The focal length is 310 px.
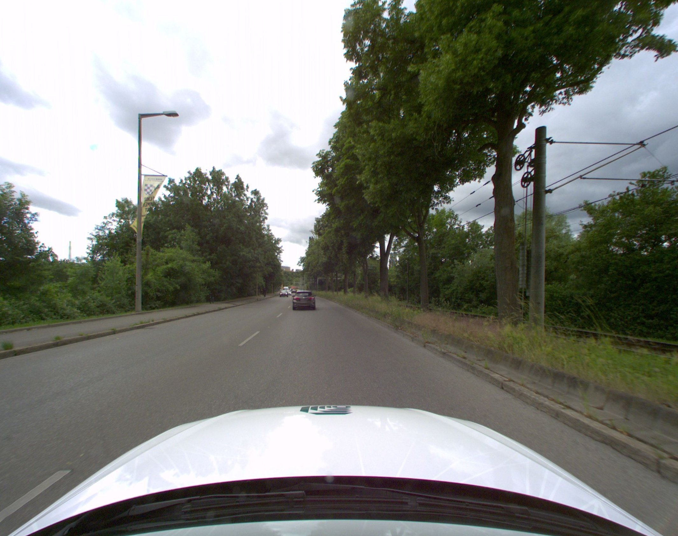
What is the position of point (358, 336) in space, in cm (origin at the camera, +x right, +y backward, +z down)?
(60, -1001, 221)

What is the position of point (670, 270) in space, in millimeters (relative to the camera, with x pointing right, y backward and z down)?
(16756, -16741, 171)

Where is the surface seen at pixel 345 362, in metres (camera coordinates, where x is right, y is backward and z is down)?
(0.13, -6.32, 1.95)

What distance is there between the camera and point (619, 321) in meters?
19.3

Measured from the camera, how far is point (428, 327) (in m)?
9.25

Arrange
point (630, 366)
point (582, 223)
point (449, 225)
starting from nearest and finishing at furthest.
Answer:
point (630, 366), point (582, 223), point (449, 225)

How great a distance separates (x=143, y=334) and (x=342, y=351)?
7.52 metres

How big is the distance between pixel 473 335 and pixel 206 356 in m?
6.19

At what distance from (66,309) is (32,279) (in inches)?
76.2

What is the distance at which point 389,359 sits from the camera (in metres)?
6.68

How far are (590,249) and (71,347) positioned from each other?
29.0 meters

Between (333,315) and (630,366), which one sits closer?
(630,366)

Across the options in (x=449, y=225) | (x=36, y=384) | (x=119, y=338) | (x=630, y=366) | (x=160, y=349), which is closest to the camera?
(x=630, y=366)

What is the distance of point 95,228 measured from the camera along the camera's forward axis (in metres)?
38.9

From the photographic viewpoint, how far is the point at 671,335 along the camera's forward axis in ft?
55.1

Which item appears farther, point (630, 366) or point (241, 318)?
point (241, 318)

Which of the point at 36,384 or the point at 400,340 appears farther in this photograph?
the point at 400,340

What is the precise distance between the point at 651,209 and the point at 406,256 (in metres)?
38.1

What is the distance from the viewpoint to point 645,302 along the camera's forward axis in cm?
1951

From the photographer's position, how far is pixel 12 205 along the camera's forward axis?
1214 centimetres

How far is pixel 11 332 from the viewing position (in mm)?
8799

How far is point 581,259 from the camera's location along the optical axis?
21800mm

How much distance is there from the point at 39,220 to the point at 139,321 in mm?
6198
